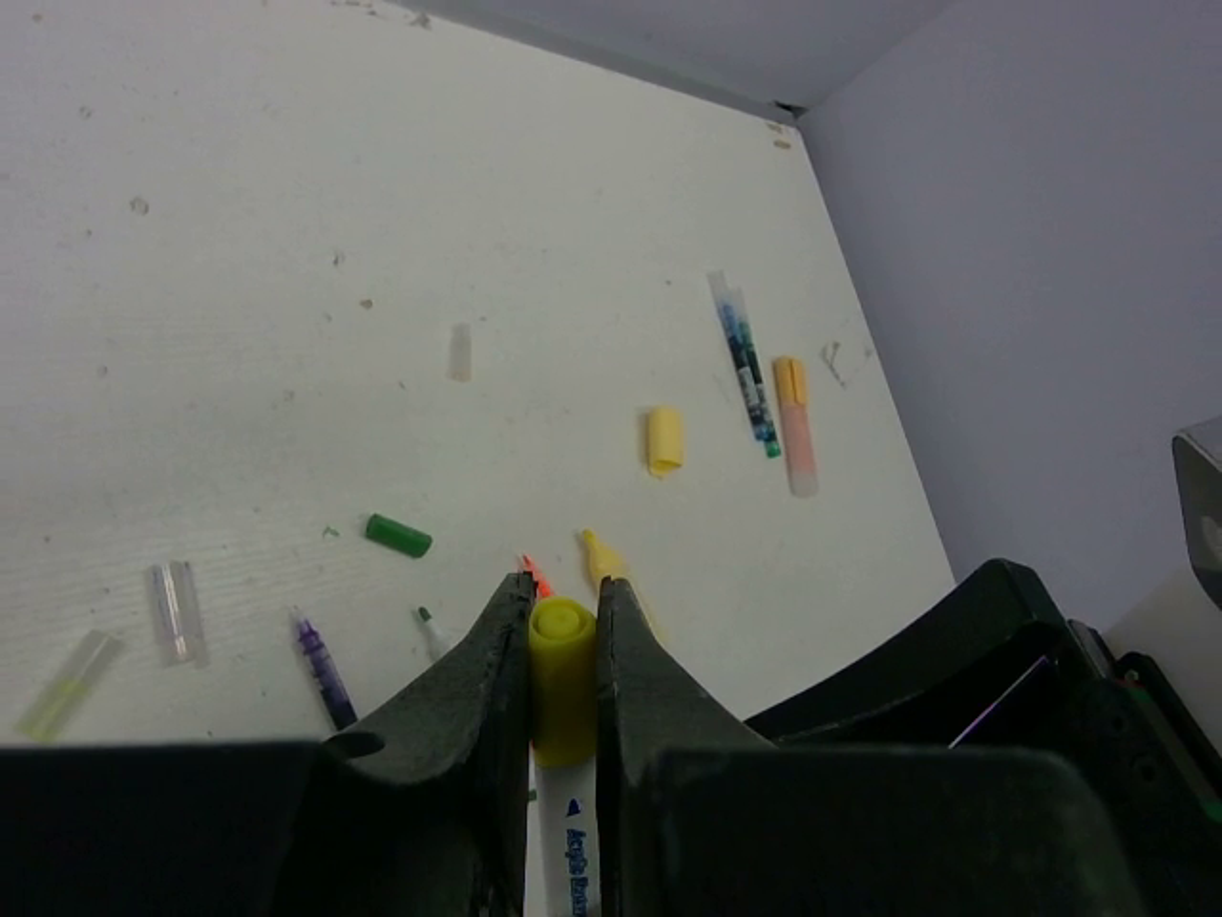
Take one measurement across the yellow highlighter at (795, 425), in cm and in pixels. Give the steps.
Physical size ≈ 11.4 cm
Endpoints: (787, 358), (804, 495)
Apparent size = √((804 − 787)² + (495 − 358)²) = 138 px
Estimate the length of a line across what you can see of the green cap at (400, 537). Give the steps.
Physical size ≈ 3.2 cm
Endpoints: (366, 524), (428, 548)
Apparent size = √((428 − 366)² + (548 − 524)²) = 66 px
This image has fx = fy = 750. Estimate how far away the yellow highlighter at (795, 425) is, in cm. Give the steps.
Depth = focal length × physical size / apparent size = 750 × 11.4 / 138 = 62.0 cm
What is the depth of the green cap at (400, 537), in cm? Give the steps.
Depth = focal length × physical size / apparent size = 750 × 3.2 / 66 = 36.4 cm
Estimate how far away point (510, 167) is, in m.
0.49
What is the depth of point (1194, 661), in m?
0.14
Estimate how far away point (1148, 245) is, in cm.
62.6
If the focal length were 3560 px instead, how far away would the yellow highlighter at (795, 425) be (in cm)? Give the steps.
Depth = focal length × physical size / apparent size = 3560 × 11.4 / 138 = 294.1 cm
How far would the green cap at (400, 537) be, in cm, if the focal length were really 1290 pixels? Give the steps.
Depth = focal length × physical size / apparent size = 1290 × 3.2 / 66 = 62.5 cm
